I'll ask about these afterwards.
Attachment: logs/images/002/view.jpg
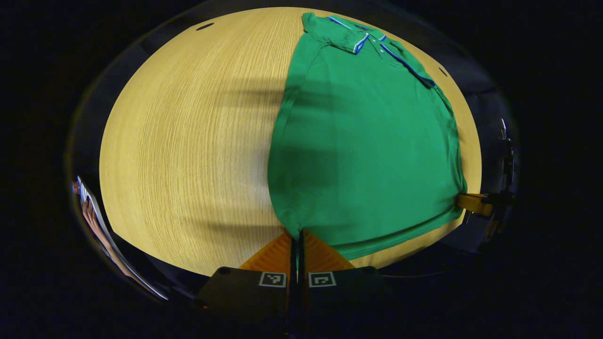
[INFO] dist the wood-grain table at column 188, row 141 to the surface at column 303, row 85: 14.8 cm
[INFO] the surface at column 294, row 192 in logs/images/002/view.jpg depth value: 15.0 cm
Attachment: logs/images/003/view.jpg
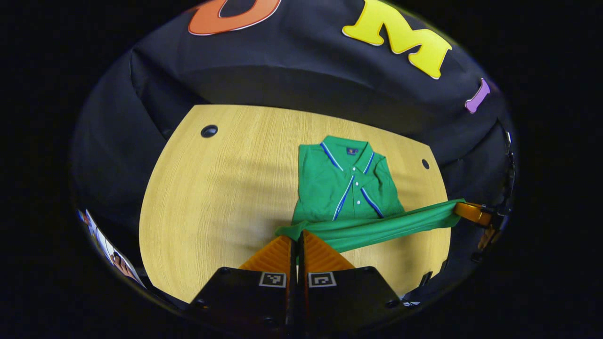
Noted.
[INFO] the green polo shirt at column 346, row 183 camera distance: 39.0 cm
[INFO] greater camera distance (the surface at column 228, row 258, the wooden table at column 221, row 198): The wooden table at column 221, row 198
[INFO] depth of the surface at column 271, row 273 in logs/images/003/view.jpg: 7.0 cm
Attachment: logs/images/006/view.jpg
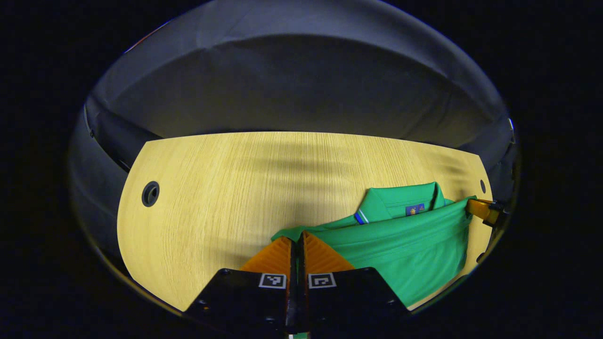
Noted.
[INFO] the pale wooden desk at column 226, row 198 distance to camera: 21.4 cm
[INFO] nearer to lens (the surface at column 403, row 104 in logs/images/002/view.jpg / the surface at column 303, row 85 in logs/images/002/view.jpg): The surface at column 303, row 85 in logs/images/002/view.jpg
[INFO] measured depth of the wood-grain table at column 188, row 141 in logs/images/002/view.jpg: 13.1 cm
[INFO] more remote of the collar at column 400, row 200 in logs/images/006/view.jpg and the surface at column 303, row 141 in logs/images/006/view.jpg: The surface at column 303, row 141 in logs/images/006/view.jpg
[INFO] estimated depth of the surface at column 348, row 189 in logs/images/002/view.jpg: 15.8 cm
